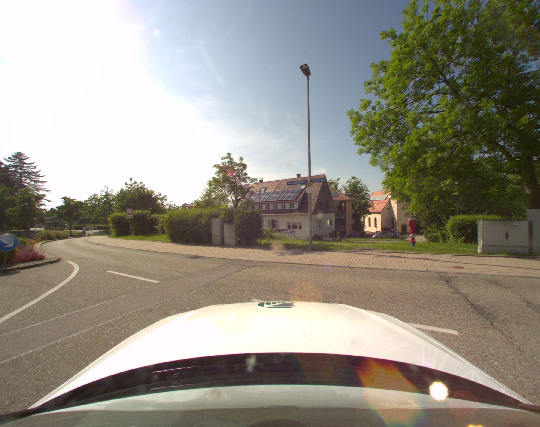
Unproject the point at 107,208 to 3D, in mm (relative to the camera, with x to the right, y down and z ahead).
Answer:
(-51054, -1646, 71087)

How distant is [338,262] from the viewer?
23.1 ft

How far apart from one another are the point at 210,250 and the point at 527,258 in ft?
36.9

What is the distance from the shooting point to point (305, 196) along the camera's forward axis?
1439 inches

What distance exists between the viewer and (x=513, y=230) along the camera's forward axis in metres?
7.08

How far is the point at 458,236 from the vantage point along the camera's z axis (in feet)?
46.1

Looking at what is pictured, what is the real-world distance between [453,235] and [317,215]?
21483 mm

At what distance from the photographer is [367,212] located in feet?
248

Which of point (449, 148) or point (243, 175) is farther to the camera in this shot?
point (243, 175)

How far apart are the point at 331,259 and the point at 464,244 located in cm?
915

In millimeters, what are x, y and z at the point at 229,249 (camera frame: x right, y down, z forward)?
(-2004, 1725, 10944)

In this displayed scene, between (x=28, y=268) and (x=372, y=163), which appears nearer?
(x=28, y=268)

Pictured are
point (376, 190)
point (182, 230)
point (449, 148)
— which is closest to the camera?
point (449, 148)

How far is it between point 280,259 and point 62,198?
68647mm

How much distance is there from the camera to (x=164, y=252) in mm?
11646

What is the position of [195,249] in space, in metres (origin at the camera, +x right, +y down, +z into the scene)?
(-3.87, 1.82, 11.59)

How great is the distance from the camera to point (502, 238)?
7.20m

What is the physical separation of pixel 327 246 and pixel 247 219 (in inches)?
167

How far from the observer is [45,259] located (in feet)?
31.1

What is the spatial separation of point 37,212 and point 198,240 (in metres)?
46.4

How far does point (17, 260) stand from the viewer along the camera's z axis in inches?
357

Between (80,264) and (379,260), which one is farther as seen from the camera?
(80,264)

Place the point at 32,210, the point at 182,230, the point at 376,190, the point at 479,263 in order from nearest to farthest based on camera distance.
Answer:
the point at 479,263, the point at 182,230, the point at 32,210, the point at 376,190
